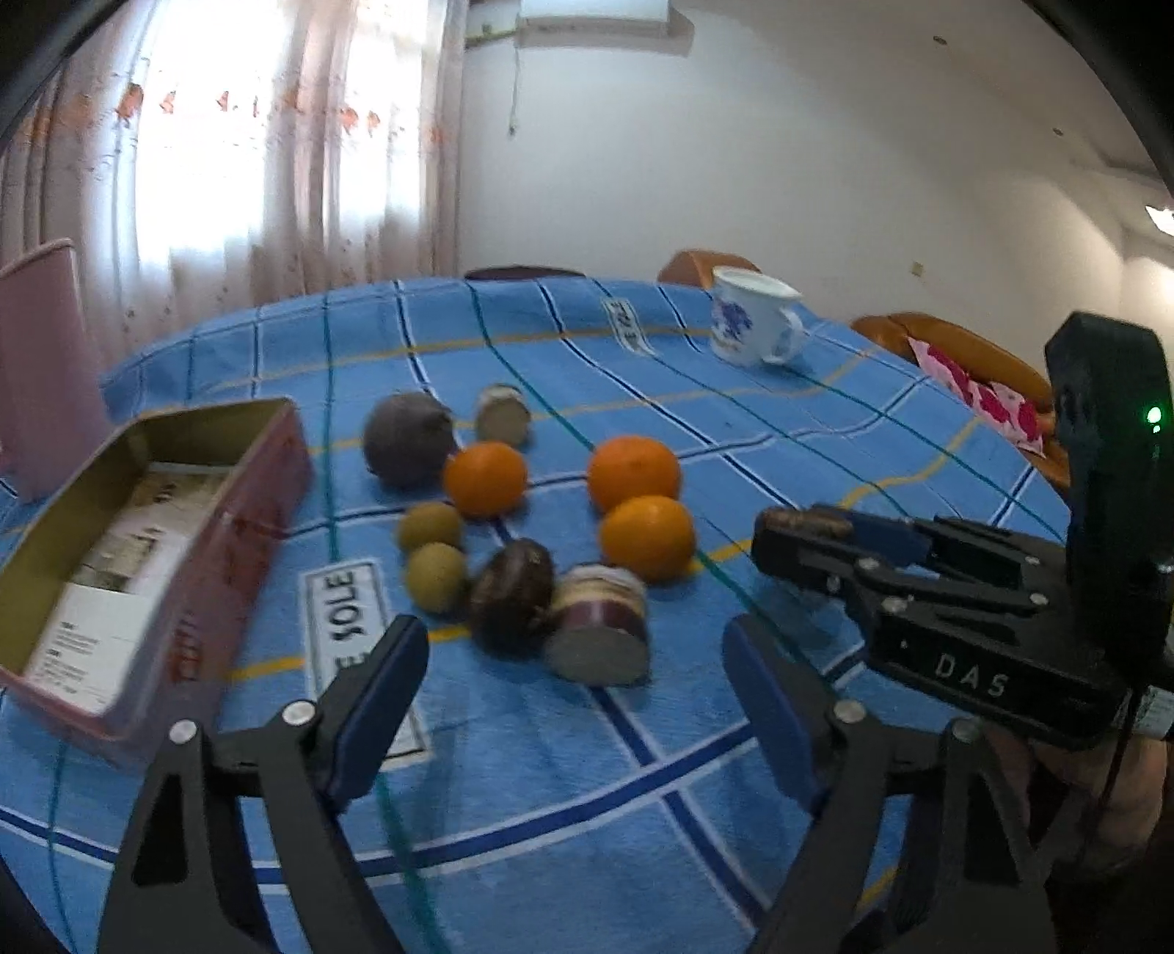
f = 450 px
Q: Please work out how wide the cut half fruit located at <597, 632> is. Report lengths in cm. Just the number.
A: 2.9
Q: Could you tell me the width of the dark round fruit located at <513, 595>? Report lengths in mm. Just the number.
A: 27
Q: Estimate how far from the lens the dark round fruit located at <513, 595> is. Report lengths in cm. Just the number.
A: 13.7
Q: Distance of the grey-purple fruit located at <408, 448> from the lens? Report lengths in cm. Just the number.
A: 20.5
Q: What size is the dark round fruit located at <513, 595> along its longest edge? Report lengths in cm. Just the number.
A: 4.1
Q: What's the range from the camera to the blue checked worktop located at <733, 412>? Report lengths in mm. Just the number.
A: 330
